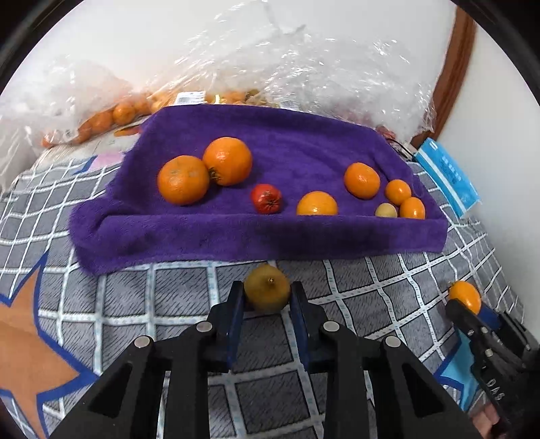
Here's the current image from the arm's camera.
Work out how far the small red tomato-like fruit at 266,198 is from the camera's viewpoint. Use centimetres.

15.5

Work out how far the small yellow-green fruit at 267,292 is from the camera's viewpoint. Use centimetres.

10.9

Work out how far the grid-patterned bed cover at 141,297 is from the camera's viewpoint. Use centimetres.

11.0

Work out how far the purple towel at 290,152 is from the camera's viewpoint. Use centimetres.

23.8

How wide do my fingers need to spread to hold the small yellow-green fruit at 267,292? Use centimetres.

2.8

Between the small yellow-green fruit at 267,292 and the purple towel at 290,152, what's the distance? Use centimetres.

18.6

